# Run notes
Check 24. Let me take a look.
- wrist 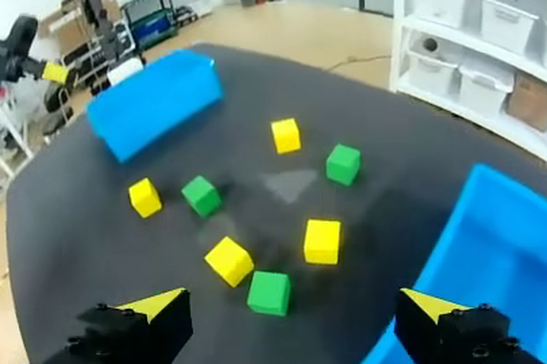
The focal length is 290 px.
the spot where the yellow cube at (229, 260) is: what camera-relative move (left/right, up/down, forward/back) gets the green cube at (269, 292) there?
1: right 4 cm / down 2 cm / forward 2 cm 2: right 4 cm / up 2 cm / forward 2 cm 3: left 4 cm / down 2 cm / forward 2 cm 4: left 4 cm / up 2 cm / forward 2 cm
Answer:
4
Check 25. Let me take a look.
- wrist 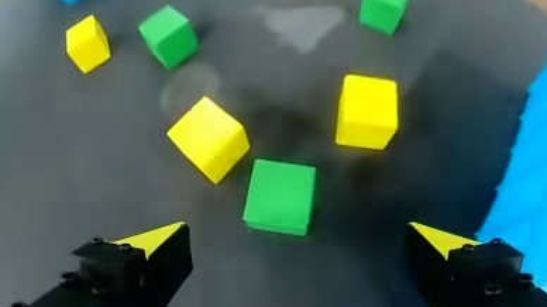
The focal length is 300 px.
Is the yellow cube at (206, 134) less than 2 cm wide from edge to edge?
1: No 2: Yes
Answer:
1
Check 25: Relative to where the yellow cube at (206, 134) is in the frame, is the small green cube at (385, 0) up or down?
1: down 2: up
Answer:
2
